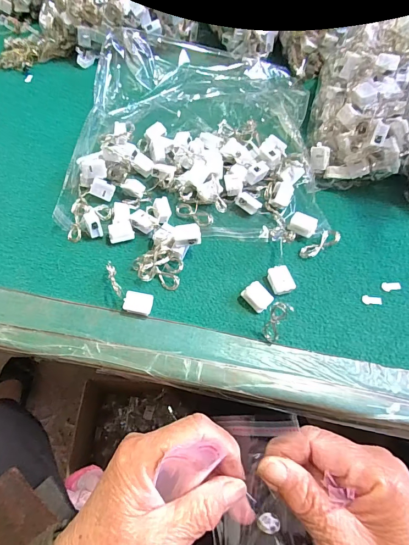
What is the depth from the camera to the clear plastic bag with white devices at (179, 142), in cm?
43.3
